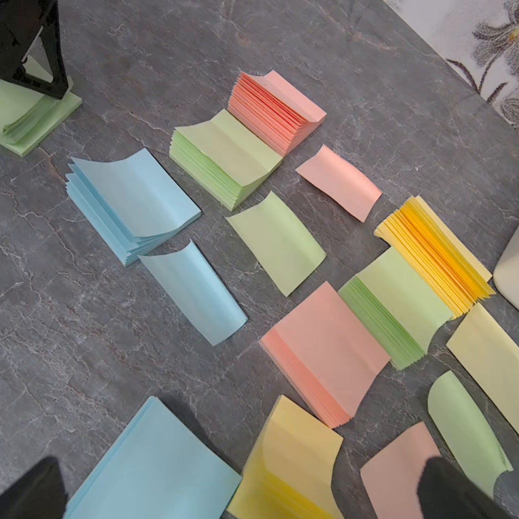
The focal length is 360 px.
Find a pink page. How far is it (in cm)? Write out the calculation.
Location: (325, 169)
Endpoints: (311, 158), (373, 205)
Apparent span = √((373 − 311)² + (205 − 158)²) = 78 px
Physical span ≈ 7.8 cm
Depth = focal length × physical span ÷ apparent span = 360 × 7.8 ÷ 78 = 36.0 cm
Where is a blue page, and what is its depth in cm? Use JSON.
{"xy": [150, 502], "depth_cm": 21.2}
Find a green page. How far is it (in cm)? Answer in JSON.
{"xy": [458, 419], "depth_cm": 29.2}
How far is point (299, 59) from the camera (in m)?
0.457
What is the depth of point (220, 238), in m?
0.323
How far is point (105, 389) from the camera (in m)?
0.250
